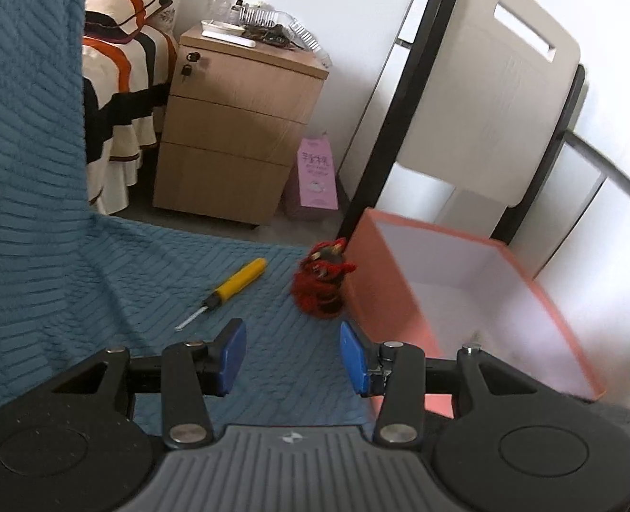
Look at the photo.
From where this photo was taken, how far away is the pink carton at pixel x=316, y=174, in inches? 53.1 in
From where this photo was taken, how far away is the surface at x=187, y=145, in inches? 37.7 in
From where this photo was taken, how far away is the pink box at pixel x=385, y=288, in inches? 16.4 in
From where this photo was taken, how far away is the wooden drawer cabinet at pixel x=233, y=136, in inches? 38.3 in
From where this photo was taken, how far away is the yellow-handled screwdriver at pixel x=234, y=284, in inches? 17.1 in
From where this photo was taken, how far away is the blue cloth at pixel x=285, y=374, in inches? 15.0 in
